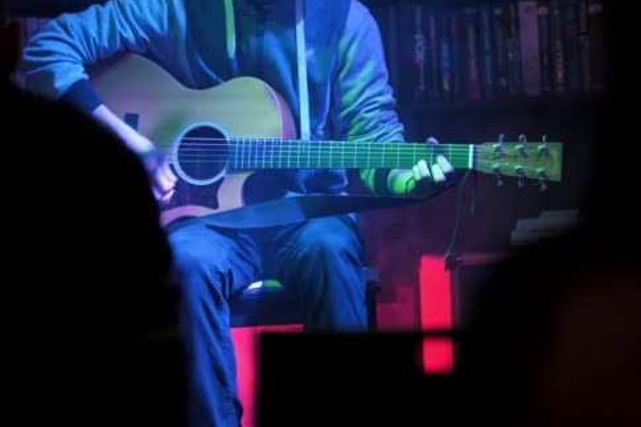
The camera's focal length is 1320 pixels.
(1) Tell me the actual length of the guitar neck at <341, 154>.
Solution: 0.45 m
(2) Before I go further, how long is the guitar headstock at <521, 160>?
Solution: 0.15 m
